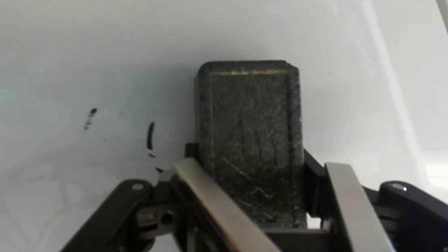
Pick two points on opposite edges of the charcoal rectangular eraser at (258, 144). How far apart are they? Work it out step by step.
Actual size: about 4.8 cm
Edge pixels: (199, 147), (301, 142)
Size in the image = sqrt((301 - 199)^2 + (147 - 142)^2) = 102 px
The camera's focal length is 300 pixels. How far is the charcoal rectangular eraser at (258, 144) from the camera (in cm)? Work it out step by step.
Distance = focal length * actual size / size in the image = 300 * 4.8 / 102 = 14.1 cm
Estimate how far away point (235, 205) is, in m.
0.096
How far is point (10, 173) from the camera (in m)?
0.164
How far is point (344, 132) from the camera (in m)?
0.181
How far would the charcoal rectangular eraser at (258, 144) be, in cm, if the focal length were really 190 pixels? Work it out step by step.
Distance = focal length * actual size / size in the image = 190 * 4.8 / 102 = 8.9 cm
